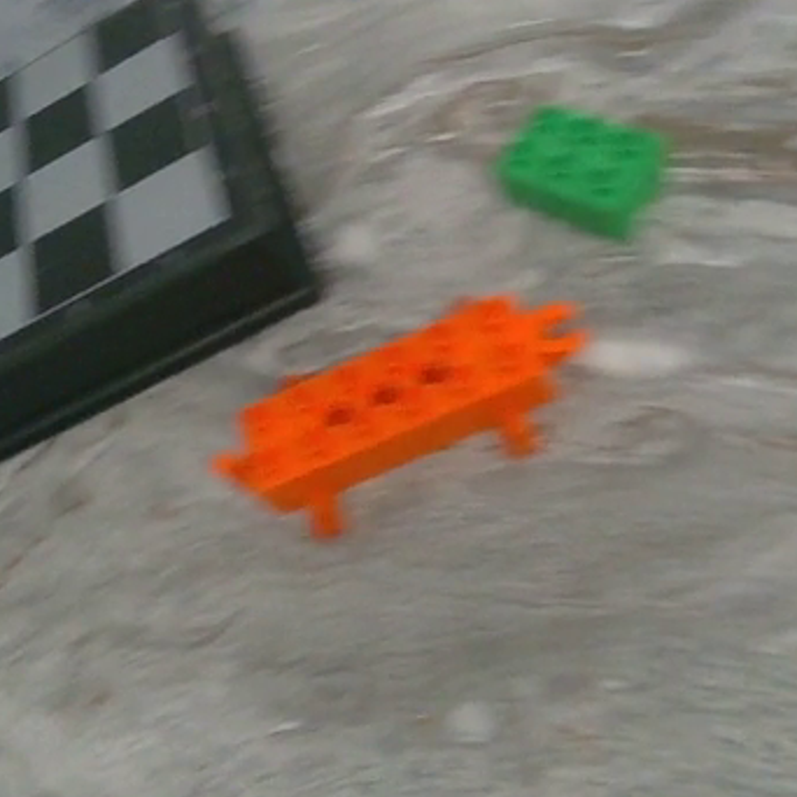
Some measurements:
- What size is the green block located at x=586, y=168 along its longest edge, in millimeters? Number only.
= 51
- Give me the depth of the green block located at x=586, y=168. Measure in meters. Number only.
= 0.294
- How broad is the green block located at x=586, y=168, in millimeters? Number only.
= 35
